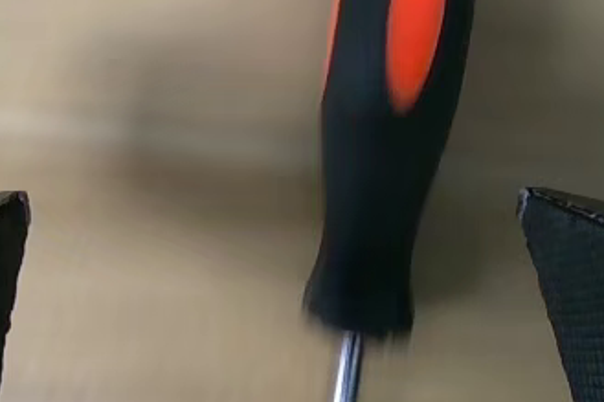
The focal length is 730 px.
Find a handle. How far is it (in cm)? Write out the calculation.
Position in the image: (391, 129)
Endpoints: (326, 83), (456, 104)
Size in the image = √((456 − 326)² + (104 − 83)²) = 132 px
Actual size ≈ 2.3 cm
Depth = focal length × actual size ÷ size in the image = 730 × 2.3 ÷ 132 = 12.7 cm
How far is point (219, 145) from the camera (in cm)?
13.7
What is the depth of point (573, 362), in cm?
8.9
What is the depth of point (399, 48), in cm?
12.4
